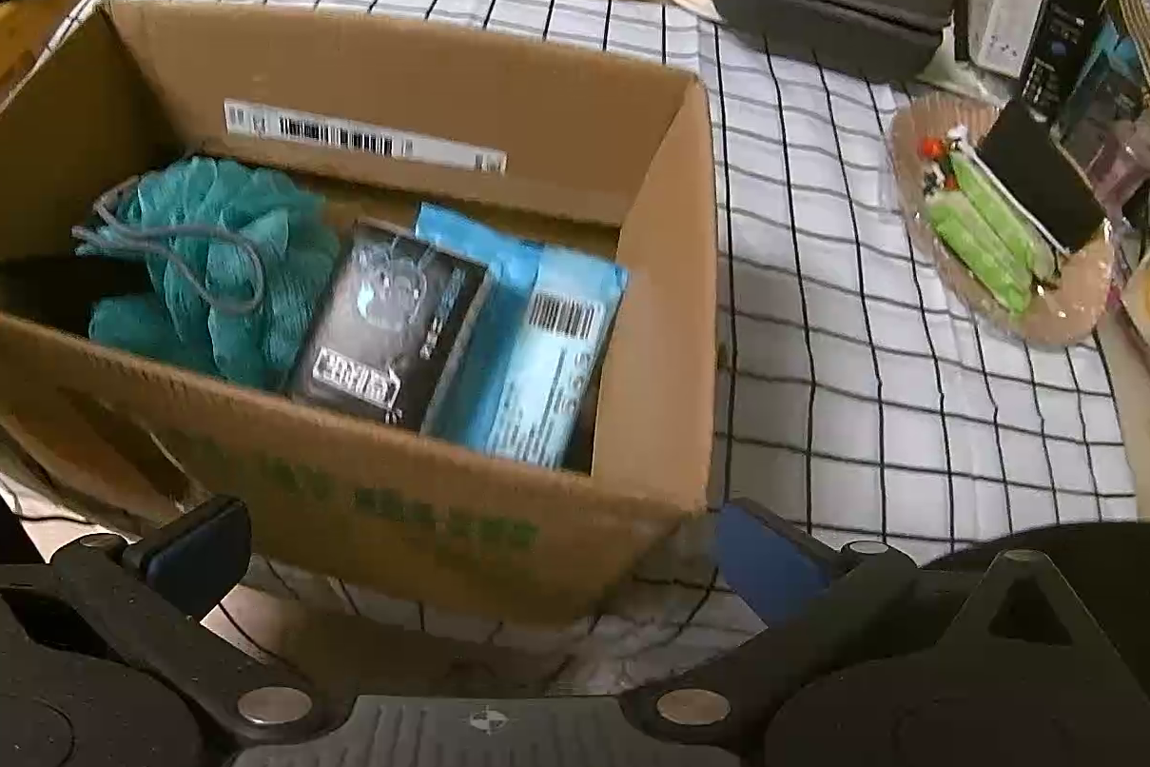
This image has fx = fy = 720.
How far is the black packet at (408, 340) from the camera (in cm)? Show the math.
Real size: about 5.2 cm
Opposite edges: (320, 303), (460, 362)
Apparent size = sqrt((460 - 320)^2 + (362 - 303)^2) = 152 px
Distance from the camera = focal length * real size / apparent size = 720 * 5.2 / 152 = 24.6 cm
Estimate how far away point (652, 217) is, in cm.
25.7
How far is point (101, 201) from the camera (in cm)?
26.3
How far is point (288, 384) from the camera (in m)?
0.238
